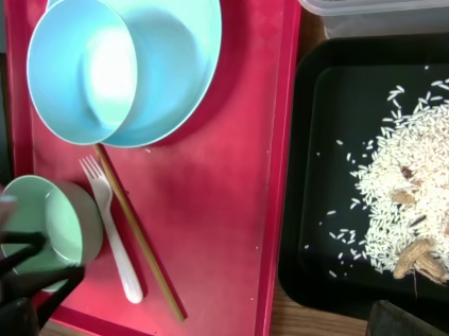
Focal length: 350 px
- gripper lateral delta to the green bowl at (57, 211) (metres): left 0.16
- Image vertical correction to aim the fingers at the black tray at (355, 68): up
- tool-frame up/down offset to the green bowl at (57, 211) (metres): down 0.11
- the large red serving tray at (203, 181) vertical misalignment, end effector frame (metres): down 0.05
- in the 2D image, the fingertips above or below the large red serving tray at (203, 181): below
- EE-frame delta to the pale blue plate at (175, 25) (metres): left 0.02, up 0.08, forward 0.25
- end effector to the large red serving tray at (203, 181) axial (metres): 0.22
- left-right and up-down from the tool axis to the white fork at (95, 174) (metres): left 0.11, down 0.06
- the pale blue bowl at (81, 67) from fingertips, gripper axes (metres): left 0.12, up 0.04, forward 0.28
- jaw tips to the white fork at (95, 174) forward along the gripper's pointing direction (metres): 0.25
